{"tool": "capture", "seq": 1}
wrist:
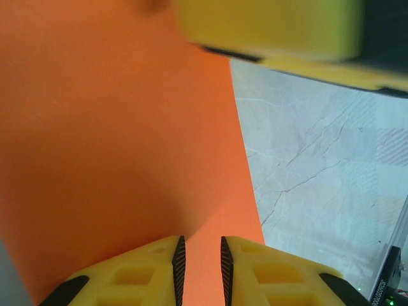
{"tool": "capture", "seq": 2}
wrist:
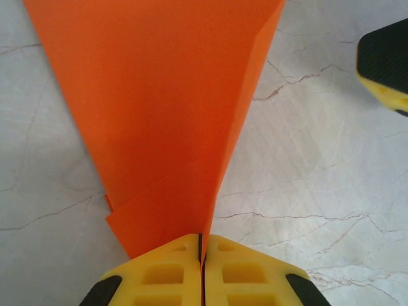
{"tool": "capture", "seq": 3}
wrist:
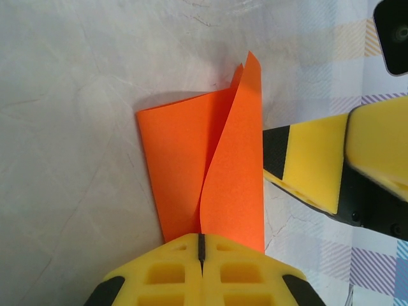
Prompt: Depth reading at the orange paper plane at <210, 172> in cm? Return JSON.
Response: {"estimate_cm": 9.9}

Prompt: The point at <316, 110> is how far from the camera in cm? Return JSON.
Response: {"estimate_cm": 23.7}

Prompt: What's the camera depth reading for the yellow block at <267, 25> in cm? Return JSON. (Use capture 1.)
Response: {"estimate_cm": 3.8}

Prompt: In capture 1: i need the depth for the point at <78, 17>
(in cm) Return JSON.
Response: {"estimate_cm": 6.6}

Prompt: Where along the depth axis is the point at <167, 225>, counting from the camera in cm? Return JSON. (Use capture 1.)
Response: {"estimate_cm": 9.1}

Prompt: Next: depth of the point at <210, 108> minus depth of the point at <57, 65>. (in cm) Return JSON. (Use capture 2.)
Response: {"estimate_cm": 2.1}

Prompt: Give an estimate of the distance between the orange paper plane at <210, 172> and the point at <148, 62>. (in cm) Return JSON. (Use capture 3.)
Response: {"estimate_cm": 4.6}

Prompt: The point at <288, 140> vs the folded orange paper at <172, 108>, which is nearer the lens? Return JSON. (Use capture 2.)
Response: {"estimate": "folded orange paper at <172, 108>"}

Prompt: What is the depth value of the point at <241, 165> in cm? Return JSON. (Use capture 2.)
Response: {"estimate_cm": 10.8}

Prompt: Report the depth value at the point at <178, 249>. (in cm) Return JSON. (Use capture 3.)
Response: {"estimate_cm": 7.7}

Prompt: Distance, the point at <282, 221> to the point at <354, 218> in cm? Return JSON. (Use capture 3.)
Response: {"estimate_cm": 5.0}

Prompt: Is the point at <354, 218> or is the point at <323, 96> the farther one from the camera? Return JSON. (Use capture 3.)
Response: {"estimate": "point at <323, 96>"}

